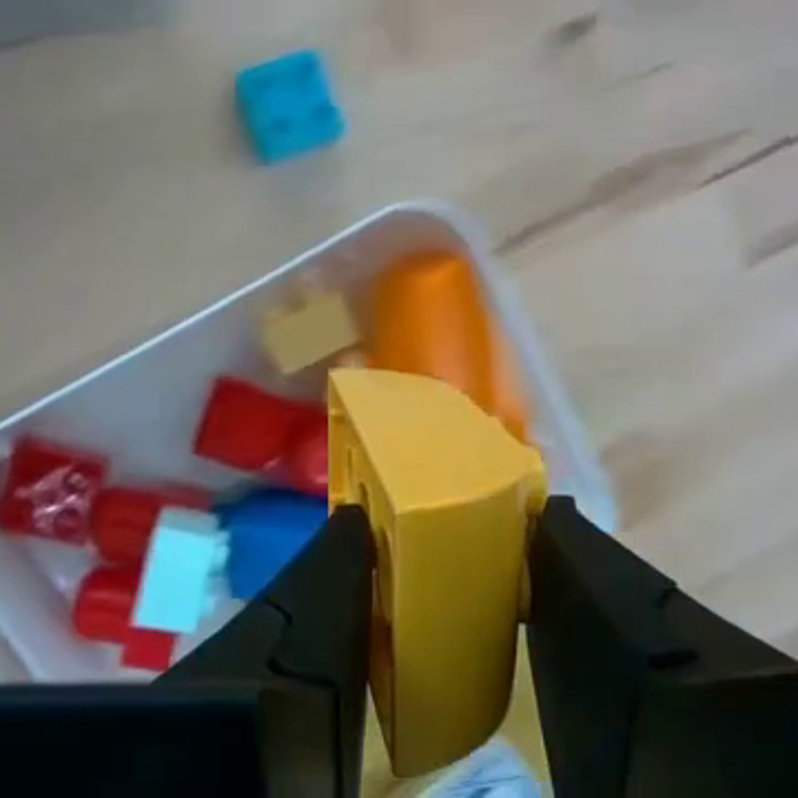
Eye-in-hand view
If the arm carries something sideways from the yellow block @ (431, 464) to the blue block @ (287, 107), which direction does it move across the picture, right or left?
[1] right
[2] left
2
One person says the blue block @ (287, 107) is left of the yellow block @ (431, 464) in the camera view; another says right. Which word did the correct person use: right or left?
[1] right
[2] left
2
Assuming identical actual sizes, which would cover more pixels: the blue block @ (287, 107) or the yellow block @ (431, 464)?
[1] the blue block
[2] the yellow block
2
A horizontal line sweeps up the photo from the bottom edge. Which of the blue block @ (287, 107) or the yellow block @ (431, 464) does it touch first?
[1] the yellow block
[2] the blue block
1
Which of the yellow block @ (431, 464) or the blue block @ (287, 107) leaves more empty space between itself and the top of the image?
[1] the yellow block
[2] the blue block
1
